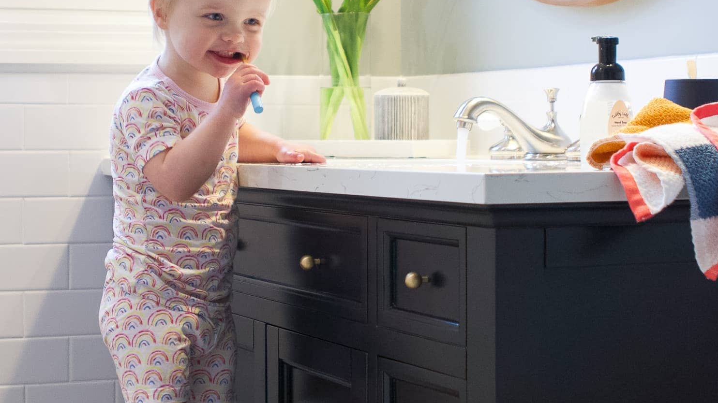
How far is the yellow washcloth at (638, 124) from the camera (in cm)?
135.6
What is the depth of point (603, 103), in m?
1.54
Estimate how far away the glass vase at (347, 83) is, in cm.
248.2
